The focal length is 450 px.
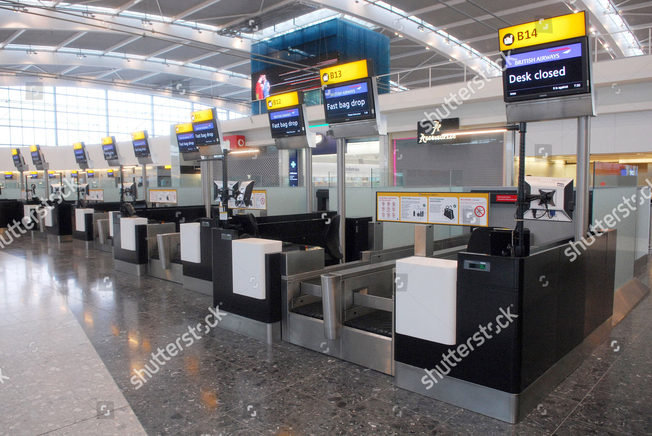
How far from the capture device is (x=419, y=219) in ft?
14.6

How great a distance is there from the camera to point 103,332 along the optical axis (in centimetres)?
427

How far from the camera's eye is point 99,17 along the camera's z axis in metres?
13.9

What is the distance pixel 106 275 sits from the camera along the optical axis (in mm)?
6957

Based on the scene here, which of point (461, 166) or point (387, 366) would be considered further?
point (461, 166)

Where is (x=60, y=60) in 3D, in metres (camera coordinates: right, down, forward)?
(-10.85, -6.45, 18.22)

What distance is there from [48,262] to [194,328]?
5221mm

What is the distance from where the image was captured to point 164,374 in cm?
332

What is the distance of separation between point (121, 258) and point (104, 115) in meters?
22.7

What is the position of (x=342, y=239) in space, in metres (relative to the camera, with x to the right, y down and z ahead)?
(0.19, 0.25, 5.19)

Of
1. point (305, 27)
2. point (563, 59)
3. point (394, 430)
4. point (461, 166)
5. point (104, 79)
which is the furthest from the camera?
point (104, 79)

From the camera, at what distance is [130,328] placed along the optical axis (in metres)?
4.39

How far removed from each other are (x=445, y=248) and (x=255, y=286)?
2.45 meters

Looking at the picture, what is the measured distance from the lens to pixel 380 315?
12.4 feet

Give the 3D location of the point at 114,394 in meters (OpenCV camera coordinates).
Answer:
(-1.41, 1.18, 2.98)

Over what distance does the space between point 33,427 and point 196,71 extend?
67.3 ft

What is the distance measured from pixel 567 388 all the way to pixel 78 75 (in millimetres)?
24393

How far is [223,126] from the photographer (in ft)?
51.3

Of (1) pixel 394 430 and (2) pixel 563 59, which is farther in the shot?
(2) pixel 563 59

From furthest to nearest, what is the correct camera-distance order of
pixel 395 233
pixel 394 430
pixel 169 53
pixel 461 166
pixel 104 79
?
pixel 104 79, pixel 169 53, pixel 461 166, pixel 395 233, pixel 394 430

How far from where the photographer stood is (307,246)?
4430 millimetres

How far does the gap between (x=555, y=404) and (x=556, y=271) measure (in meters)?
0.85

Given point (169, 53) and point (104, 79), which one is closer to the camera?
point (169, 53)
